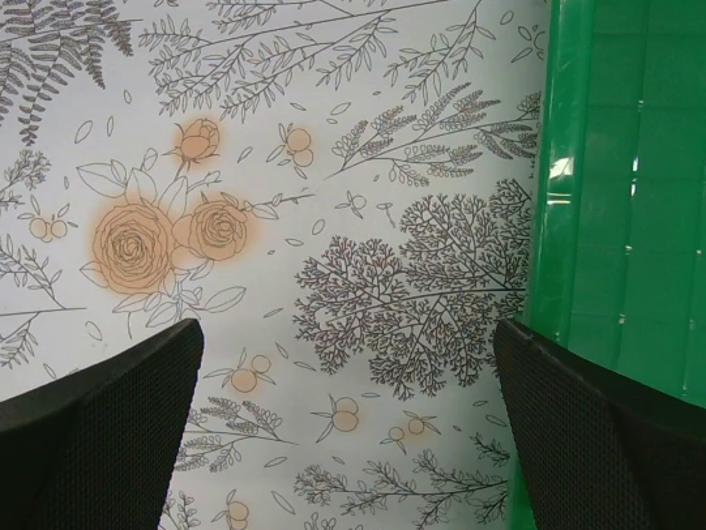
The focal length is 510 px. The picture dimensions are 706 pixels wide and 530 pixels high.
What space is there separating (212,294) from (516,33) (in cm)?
16.6

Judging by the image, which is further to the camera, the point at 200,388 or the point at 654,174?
the point at 200,388

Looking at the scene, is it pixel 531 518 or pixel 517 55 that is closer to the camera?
pixel 531 518

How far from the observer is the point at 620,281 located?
19.8 cm

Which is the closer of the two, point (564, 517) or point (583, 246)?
point (564, 517)

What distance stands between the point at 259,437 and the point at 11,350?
0.127 m

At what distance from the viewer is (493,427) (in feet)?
0.691

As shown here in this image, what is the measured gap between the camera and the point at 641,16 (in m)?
0.194

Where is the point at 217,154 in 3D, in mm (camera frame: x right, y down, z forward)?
(-59, -48, 222)

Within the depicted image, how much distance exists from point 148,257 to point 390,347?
11.5cm

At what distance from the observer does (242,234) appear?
222 mm

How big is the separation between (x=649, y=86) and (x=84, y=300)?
0.254 metres

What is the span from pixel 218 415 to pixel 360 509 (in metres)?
0.074

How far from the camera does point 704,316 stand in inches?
7.68

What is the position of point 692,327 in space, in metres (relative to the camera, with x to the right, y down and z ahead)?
(0.131, 0.024, 0.196)

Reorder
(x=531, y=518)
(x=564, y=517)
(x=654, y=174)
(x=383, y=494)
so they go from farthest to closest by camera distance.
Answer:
1. (x=383, y=494)
2. (x=654, y=174)
3. (x=531, y=518)
4. (x=564, y=517)

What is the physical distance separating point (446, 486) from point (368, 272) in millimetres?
96

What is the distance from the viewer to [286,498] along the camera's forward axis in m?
0.225

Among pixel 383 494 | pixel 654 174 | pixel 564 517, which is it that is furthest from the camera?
pixel 383 494

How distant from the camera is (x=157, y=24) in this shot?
8.76 inches

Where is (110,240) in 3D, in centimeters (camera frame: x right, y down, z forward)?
(-11.0, -1.1, 23.0)

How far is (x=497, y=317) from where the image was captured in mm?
208

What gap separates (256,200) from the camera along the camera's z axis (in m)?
0.220
